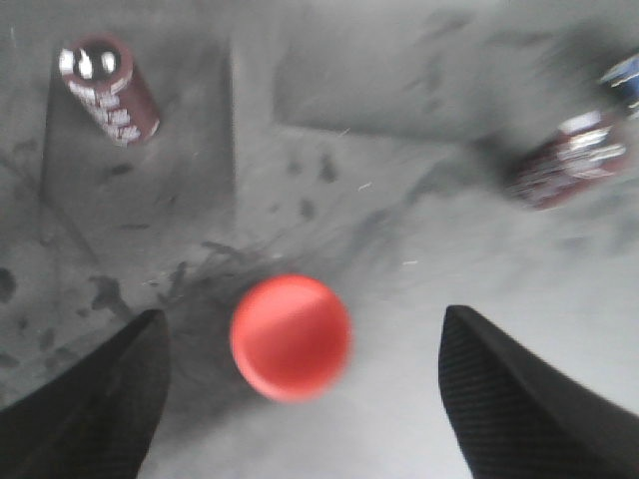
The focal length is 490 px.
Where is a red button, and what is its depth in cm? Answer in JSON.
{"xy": [292, 323], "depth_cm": 16.0}
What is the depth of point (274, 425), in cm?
22.1
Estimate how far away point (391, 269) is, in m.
0.244
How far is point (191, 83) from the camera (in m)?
0.269
